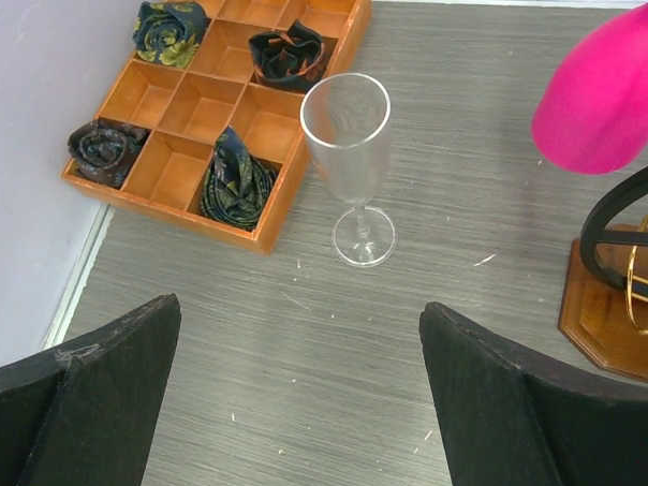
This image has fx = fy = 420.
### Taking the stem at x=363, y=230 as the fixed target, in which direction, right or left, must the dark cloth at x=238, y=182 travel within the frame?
right

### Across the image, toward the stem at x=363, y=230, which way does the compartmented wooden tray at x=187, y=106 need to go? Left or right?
right

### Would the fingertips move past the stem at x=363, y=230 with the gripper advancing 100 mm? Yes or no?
no

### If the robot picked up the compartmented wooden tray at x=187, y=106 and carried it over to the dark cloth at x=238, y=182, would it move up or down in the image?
down

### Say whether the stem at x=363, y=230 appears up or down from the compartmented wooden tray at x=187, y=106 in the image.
down

